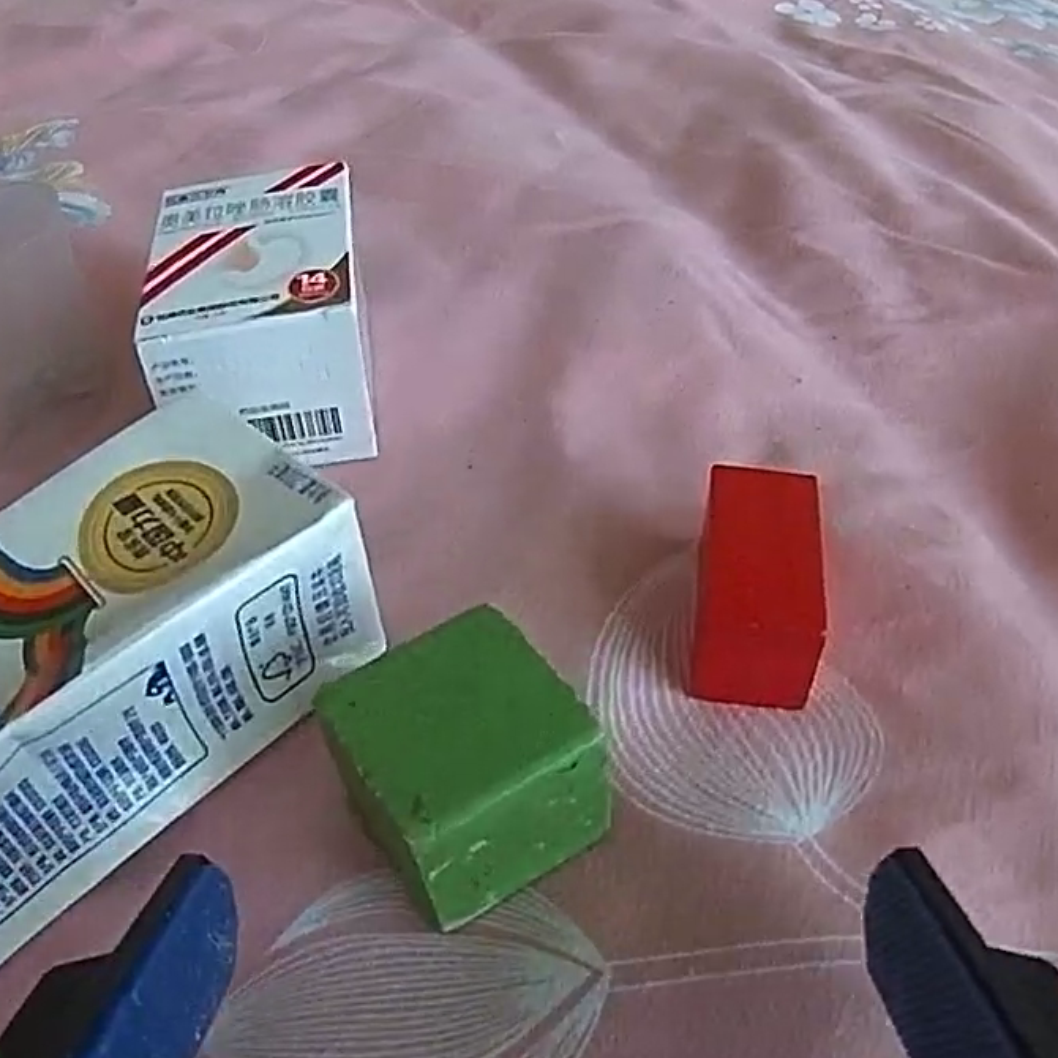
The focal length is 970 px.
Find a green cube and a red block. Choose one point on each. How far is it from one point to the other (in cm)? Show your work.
Green cube: at (474, 766), depth ≈ 12.0 cm
Red block: at (763, 594), depth ≈ 15.2 cm
Offset across the image ≈ 4.9 cm
Depth offset = 15.2 − 12.0 = 3.2 cm
Total distance = √(offset across the image² + depth offset²) = √(4.9² + 3.2²) = 5.9 cm
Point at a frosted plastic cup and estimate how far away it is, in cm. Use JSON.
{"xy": [0, 330], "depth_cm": 18.7}
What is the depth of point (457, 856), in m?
0.12
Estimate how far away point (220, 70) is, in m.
0.35
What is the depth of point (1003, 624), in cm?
16.8
